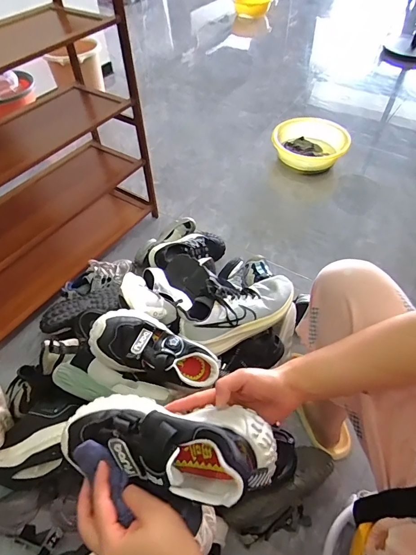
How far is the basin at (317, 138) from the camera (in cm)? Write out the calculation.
Opposite edges: (271, 141), (351, 141)
Real size parallel to the image plane ≈ 31.5 cm
Size in the image = 351 − 271 = 80 px
Focal length ≈ 350 px
Distance from the camera = focal length × real size ÷ size in the image = 350 × 31.5 ÷ 80 = 137.8 cm
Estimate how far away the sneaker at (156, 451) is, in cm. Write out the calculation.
Opposite edges: (61, 437), (277, 460)
Real size parallel to the image plane ≈ 23.6 cm
Size in the image = √((277 − 61)² + (460 − 437)²) = 217 px
Distance from the camera = focal length × real size ÷ size in the image = 350 × 23.6 ÷ 217 = 38.1 cm
